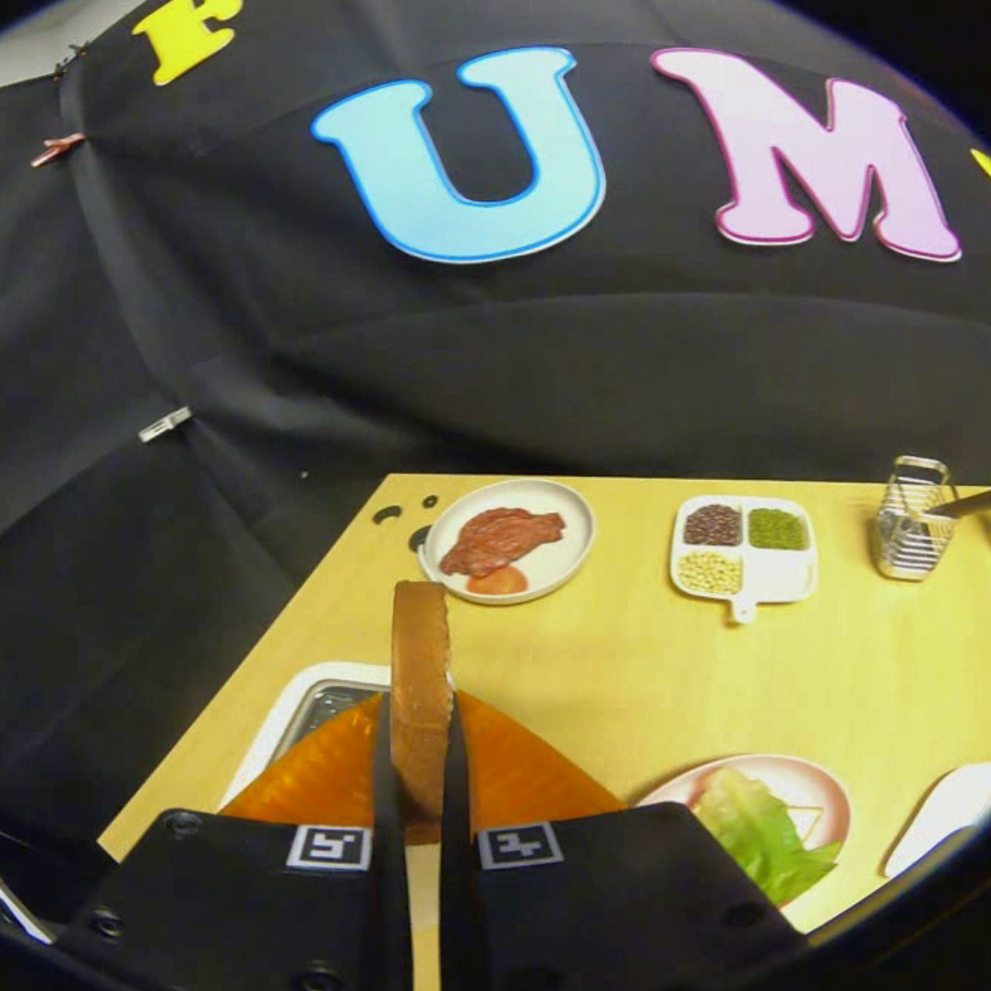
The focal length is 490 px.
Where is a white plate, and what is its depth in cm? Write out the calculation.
Location: (535, 494)
Edges: (424, 571), (593, 514)
Size in pixels = sqrt((593 - 424)^2 + (571 - 514)^2) = 178 px
Physical size ≈ 21.8 cm
Depth = focal length * physical size / size in pixels = 490 * 21.8 / 178 = 60.0 cm
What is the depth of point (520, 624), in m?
0.483
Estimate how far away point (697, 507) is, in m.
0.525
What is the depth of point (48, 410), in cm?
60.7
